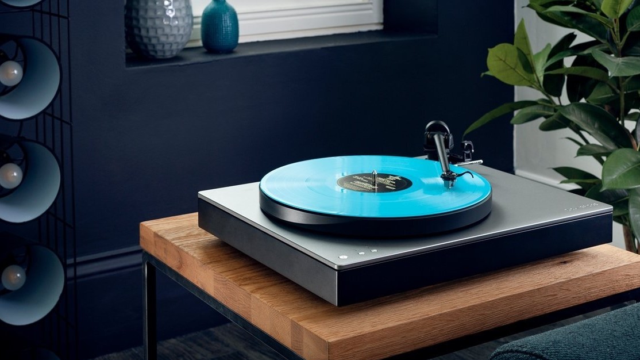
Operator: How long would the blue vinyl record be if I held it up to a ruler?
Robot: around 29 centimeters
